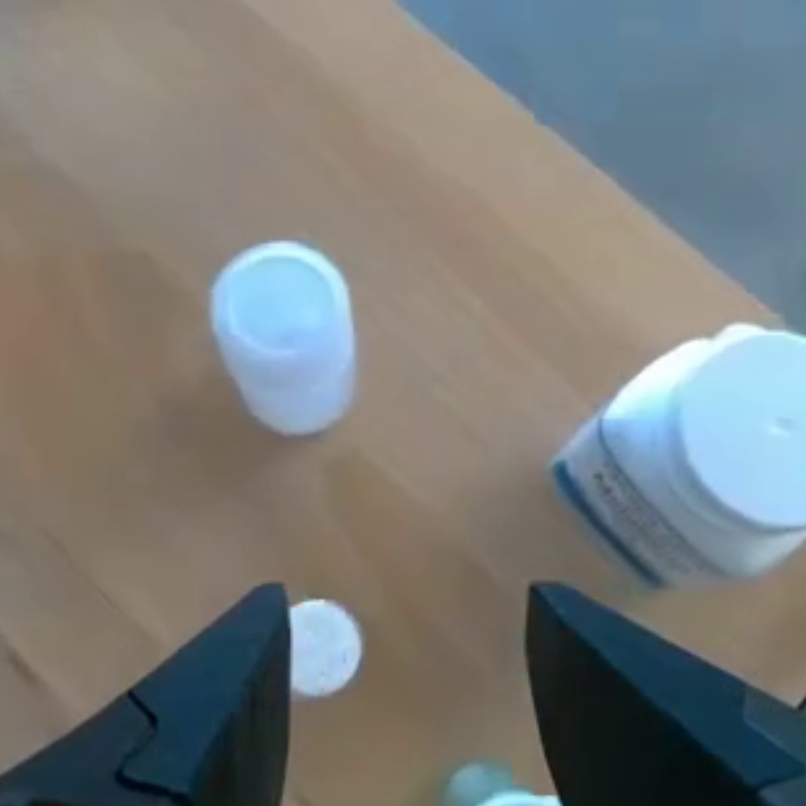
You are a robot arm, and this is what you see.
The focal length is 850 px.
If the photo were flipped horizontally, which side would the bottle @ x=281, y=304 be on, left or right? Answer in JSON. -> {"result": "right"}
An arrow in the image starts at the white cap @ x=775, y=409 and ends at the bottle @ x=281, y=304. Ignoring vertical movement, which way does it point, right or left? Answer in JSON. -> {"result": "left"}
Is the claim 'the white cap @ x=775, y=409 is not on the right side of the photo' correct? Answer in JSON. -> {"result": "no"}
